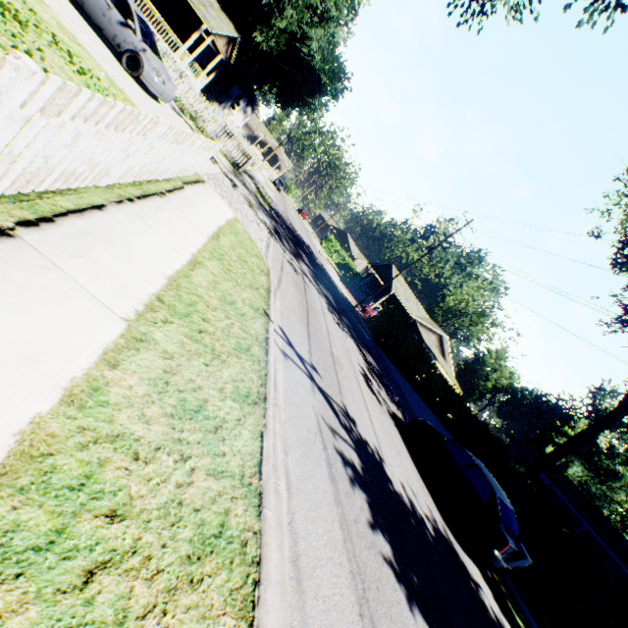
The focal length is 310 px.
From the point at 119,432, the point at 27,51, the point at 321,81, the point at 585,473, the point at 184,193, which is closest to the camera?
the point at 119,432

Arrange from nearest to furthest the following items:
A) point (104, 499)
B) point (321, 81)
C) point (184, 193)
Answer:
point (104, 499) → point (184, 193) → point (321, 81)

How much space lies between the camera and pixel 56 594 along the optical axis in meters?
1.47

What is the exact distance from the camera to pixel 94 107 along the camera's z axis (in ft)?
8.82

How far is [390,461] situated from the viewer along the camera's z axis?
306 inches

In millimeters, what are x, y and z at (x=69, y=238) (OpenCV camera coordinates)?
(-2401, -736, 3080)

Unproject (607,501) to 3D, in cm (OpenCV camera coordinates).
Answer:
(5949, 3804, 6356)

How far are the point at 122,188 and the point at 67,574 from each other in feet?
15.6

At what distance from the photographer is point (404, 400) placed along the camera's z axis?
56.5 ft

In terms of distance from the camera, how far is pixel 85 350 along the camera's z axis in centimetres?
244

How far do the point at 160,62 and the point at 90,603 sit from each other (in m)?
15.3

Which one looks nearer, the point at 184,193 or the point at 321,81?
the point at 184,193

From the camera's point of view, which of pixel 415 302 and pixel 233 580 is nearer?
pixel 233 580

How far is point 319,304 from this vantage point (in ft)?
45.5

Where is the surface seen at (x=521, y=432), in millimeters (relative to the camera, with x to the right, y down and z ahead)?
(49859, 28407, 75438)

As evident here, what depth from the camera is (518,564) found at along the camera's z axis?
837cm

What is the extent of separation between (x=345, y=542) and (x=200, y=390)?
8.86 feet

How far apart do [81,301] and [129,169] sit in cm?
290

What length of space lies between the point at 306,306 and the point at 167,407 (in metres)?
8.59

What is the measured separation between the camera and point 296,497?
12.2 feet

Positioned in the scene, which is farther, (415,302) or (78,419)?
(415,302)

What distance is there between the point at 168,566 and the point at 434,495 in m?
9.61

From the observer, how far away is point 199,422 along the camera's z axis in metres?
2.97
